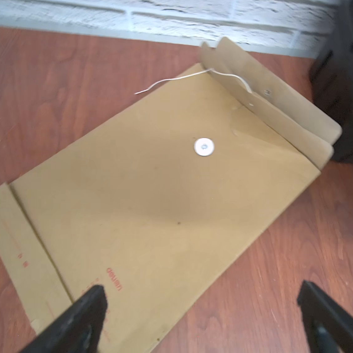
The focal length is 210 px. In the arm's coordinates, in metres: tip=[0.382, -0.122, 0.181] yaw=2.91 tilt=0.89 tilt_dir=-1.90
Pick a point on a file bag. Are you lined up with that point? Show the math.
File bag: at (153, 206)
Spot straight below the gripper: (189, 279)
Gap right in the picture ≈ -0.047 m
Gap up in the picture ≈ 0.076 m
Picture right, in the arm's axes = (cos(yaw), sin(yaw)) = (cos(2.91), sin(2.91)) = (-0.973, 0.230)
Picture up, in the arm's axes = (-sin(yaw), cos(yaw)) = (-0.230, -0.973)
Move = gap right · picture right + gap up · picture up = -0.047 · (-0.973, 0.230) + 0.076 · (-0.230, -0.973) = (0.028, -0.085) m
Goal = tip + move = (0.382, -0.122) + (0.028, -0.085) = (0.410, -0.207) m
Distance to move = √(0.028² + (-0.085)²) = 0.089 m
Lined up (within 0.02 m)? 0.089 ≥ 0.02, so no
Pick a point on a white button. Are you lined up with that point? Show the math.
White button: at (203, 147)
Spot straight below the gripper: (189, 279)
Gap right in the picture ≈ 0.015 m
Gap up in the picture ≈ 0.153 m
Picture right, in the arm's axes = (cos(yaw), sin(yaw)) = (cos(2.91), sin(2.91)) = (-0.973, 0.230)
Picture up, in the arm's axes = (-sin(yaw), cos(yaw)) = (-0.230, -0.973)
Move = gap right · picture right + gap up · picture up = 0.015 · (-0.973, 0.230) + 0.153 · (-0.230, -0.973) = (-0.050, -0.145) m
Goal = tip + move = (0.382, -0.122) + (-0.050, -0.145) = (0.332, -0.267) m
Distance to move = √((-0.050)² + (-0.145)²) = 0.153 m
Lined up (within 0.02 m)? 0.153 ≥ 0.02, so no
